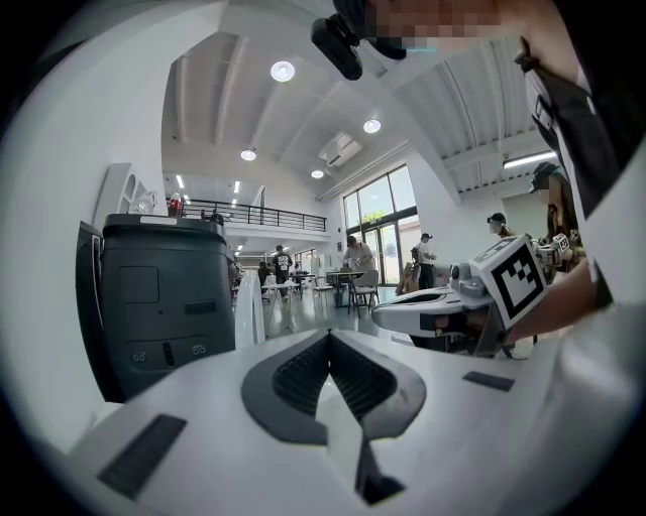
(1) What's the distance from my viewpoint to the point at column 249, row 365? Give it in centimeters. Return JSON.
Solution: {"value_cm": 5.9}
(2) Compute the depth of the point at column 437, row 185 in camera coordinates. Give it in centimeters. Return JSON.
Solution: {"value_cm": 356.4}
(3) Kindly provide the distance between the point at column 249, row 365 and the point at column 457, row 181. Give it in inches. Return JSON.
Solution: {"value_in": 171.7}
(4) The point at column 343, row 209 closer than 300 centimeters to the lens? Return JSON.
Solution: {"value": false}
